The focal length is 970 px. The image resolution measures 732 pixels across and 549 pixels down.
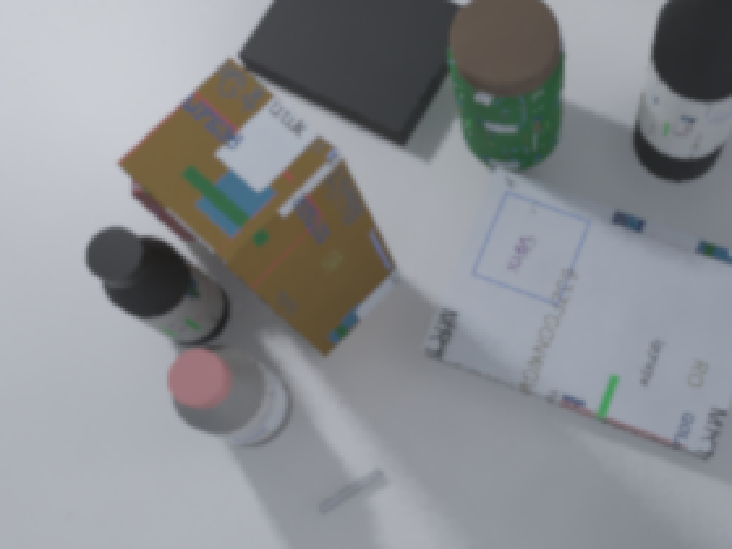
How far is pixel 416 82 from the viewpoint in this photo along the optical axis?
25.62 inches

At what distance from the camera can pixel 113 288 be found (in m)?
0.554

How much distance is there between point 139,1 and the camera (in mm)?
729

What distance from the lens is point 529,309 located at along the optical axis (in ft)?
1.956

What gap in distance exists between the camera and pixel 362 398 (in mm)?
618

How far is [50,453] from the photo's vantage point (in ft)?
2.110

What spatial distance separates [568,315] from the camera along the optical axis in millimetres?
591

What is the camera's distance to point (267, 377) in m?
0.579
